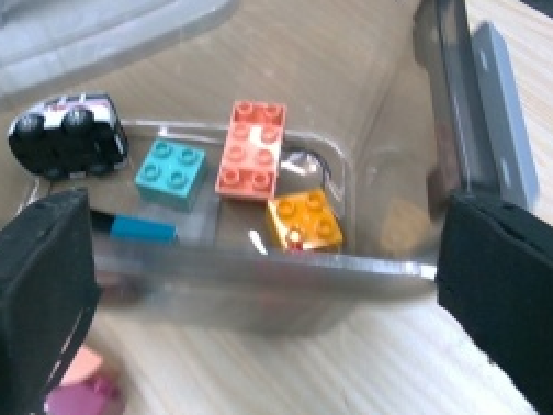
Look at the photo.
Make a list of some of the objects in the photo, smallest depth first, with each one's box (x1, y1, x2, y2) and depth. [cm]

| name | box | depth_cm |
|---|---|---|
| blue plastic piece | [110, 215, 176, 244] | 23.8 |
| orange toy brick | [266, 189, 342, 250] | 24.7 |
| teal toy brick | [136, 141, 206, 211] | 26.4 |
| black and white toy | [9, 92, 129, 180] | 26.5 |
| orange toy brick | [215, 101, 285, 202] | 26.7 |

